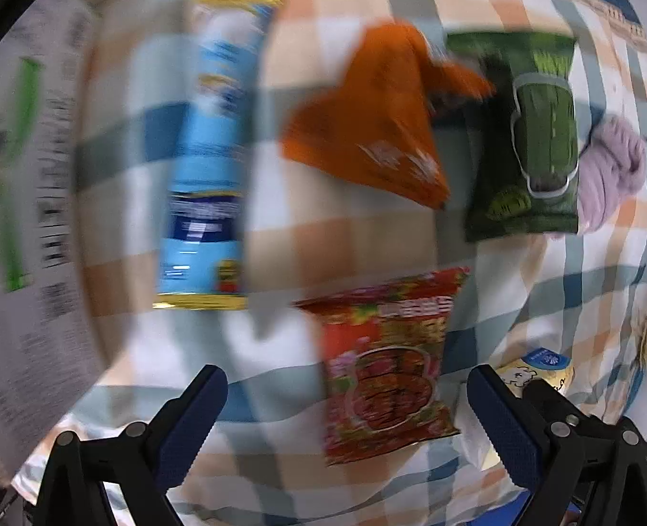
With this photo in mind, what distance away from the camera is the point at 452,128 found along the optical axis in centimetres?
13.6

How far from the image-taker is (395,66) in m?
0.09

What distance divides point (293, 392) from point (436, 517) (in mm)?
243

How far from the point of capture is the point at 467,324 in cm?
15.9

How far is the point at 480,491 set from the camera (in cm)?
20.6

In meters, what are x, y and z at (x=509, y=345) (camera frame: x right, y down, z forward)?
(0.134, 0.058, 0.175)

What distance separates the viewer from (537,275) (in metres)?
0.17

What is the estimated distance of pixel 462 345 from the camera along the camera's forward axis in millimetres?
161

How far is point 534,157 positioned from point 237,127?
0.447 ft

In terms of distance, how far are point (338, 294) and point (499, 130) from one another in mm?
121

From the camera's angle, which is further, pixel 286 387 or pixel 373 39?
pixel 286 387

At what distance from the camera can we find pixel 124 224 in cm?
12.6

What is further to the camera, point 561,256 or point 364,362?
point 561,256

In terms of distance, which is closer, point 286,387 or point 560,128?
point 560,128

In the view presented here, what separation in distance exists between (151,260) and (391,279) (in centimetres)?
12.4

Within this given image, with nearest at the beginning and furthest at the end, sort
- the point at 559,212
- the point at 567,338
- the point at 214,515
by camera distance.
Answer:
1. the point at 559,212
2. the point at 214,515
3. the point at 567,338

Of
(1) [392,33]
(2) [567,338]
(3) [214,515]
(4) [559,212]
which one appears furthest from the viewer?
(2) [567,338]

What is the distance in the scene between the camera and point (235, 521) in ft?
0.56

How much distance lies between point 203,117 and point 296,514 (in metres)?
0.27

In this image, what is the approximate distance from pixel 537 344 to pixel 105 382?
31.6 cm

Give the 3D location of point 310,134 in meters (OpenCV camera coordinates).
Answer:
(-0.006, -0.057, 0.121)

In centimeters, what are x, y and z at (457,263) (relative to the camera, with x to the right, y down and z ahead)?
(7.4, -0.1, 15.0)

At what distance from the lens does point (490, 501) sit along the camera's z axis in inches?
8.55
